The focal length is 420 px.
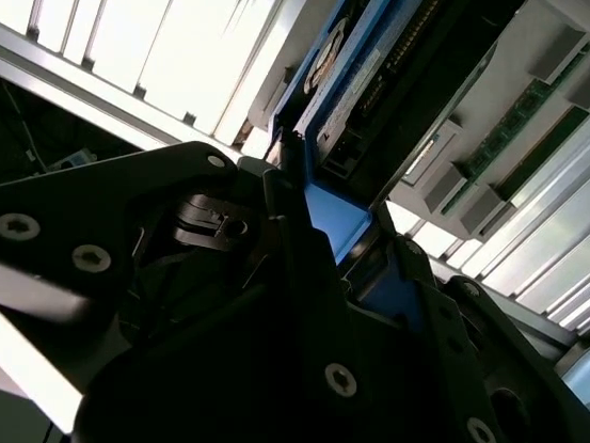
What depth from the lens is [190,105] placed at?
30.1cm

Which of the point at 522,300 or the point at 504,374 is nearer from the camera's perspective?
the point at 504,374

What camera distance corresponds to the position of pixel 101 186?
8.3 centimetres

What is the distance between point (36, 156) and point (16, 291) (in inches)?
53.47

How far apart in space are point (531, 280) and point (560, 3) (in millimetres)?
292

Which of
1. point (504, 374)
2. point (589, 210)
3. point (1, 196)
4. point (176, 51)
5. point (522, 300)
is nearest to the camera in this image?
point (1, 196)

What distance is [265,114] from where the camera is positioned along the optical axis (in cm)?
29.4

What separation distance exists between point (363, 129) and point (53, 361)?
98mm

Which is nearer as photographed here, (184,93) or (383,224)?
(383,224)

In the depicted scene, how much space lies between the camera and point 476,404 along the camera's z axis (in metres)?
0.074

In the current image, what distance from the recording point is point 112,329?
7.0cm

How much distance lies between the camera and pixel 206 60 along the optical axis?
28.5 centimetres

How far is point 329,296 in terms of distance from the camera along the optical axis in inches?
3.23

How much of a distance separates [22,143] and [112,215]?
1352 millimetres

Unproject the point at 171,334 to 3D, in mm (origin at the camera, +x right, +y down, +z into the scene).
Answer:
(-20, 18, 69)

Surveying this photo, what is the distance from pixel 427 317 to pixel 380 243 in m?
0.042

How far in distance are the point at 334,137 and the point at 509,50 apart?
206 mm

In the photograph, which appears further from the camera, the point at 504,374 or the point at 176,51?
the point at 176,51

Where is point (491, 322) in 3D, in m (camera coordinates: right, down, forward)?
(0.051, 0.026, 0.111)

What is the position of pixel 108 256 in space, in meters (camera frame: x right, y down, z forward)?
(-0.031, 0.006, 0.070)

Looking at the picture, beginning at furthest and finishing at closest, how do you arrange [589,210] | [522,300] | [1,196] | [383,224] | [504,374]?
[522,300] > [589,210] > [383,224] > [504,374] > [1,196]

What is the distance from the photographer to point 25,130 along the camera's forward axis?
1.160m

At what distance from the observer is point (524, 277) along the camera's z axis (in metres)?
0.372
